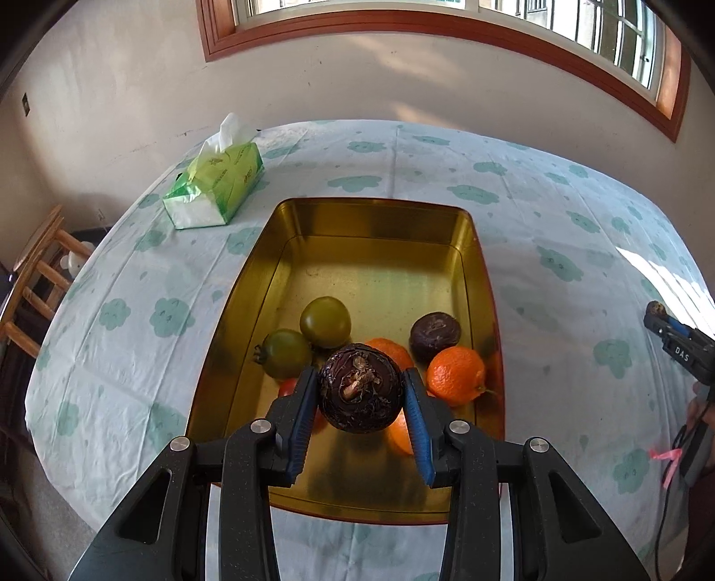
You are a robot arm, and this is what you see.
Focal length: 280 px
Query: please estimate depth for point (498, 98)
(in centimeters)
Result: 50.3 cm
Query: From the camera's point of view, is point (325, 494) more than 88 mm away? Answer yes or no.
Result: yes
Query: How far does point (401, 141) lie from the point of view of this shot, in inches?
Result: 16.4 in
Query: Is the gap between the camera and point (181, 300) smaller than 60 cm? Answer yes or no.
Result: yes
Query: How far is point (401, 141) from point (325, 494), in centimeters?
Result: 49.5 cm
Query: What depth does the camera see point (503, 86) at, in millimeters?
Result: 470 mm
